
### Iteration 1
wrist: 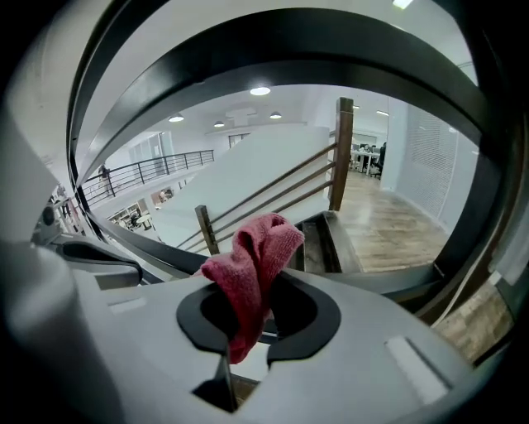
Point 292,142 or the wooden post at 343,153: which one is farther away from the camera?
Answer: point 292,142
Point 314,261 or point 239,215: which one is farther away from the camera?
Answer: point 239,215
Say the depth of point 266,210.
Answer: roughly 1.61 metres
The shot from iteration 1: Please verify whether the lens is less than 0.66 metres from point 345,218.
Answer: nope
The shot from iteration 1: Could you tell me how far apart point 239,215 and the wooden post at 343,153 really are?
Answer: roughly 1.48 metres

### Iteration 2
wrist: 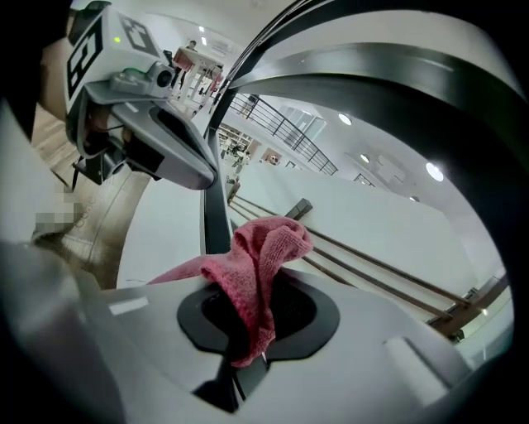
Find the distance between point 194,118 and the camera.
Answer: roughly 0.91 metres
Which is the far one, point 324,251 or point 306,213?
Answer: point 306,213
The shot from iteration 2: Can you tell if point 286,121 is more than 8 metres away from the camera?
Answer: nope
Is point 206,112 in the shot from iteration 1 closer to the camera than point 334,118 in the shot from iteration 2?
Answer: nope
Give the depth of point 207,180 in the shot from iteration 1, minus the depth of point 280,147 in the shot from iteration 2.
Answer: -2.75 metres
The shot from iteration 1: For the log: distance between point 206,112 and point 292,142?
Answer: roughly 5.87 metres
